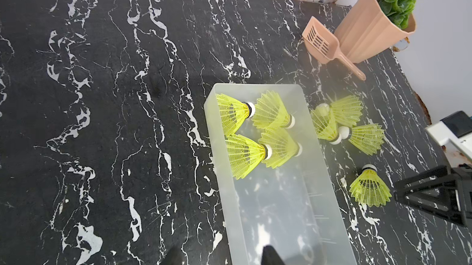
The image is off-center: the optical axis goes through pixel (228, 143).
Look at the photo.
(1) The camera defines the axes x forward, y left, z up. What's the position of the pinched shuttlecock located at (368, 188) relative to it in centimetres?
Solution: (40.9, -29.2, -8.8)
